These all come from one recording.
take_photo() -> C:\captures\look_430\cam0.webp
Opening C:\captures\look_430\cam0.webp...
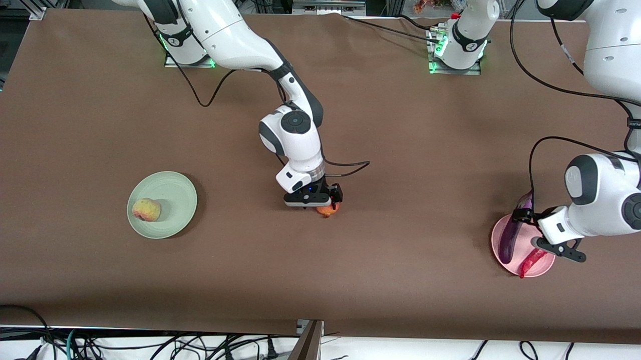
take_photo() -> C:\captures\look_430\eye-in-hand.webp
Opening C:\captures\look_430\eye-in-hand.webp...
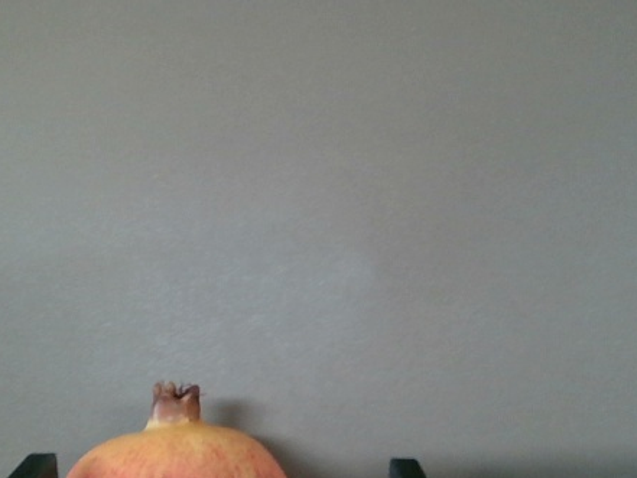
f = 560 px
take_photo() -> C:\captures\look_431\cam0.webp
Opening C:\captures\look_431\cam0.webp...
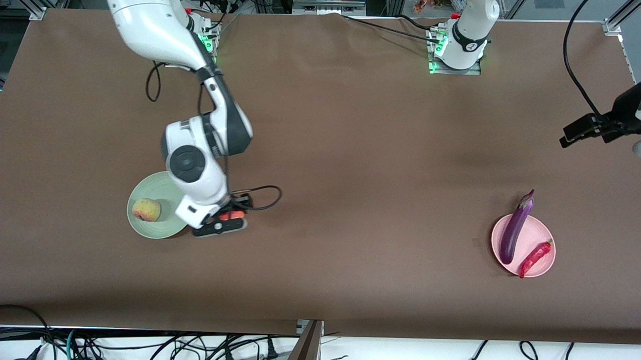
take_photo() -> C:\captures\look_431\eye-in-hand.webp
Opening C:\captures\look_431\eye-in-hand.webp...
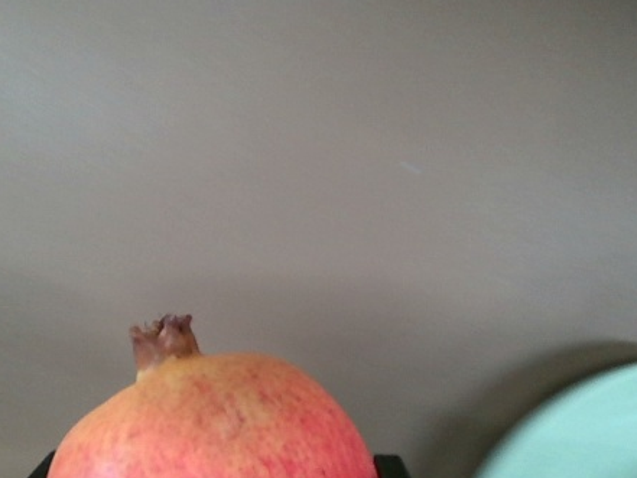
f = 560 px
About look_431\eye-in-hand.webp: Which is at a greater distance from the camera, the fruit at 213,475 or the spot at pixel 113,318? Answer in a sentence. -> Of the fruit at 213,475 and the spot at pixel 113,318, the one sitting further away is the spot at pixel 113,318.
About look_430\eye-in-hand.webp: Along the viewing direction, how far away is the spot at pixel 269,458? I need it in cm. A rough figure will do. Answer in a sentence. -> The spot at pixel 269,458 appears at a camera distance of 17 cm.
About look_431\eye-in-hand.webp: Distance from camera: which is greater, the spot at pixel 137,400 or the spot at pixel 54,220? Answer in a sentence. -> Between the spot at pixel 137,400 and the spot at pixel 54,220, the more distant from the lens is the spot at pixel 54,220.
